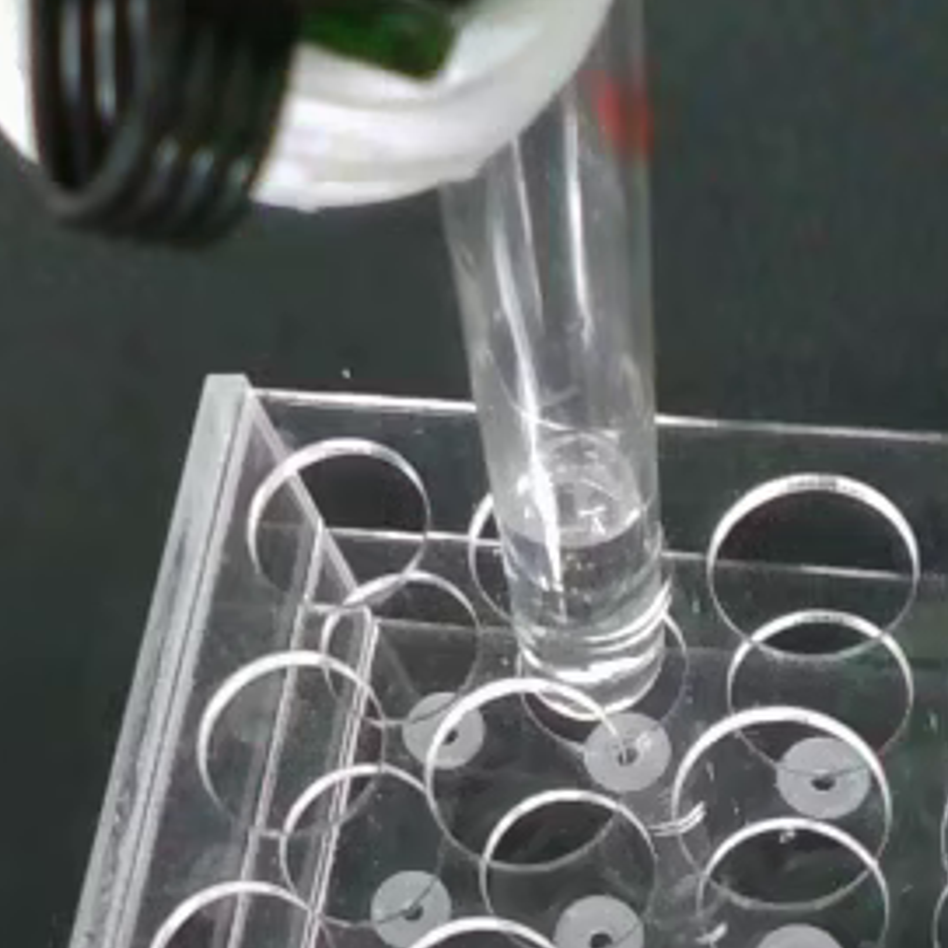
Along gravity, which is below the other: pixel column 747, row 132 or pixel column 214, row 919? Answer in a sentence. Pixel column 747, row 132 is lower.
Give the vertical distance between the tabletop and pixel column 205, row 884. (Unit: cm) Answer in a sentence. It's 4.8 centimetres up.
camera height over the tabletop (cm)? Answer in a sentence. It's 26.2 centimetres up.
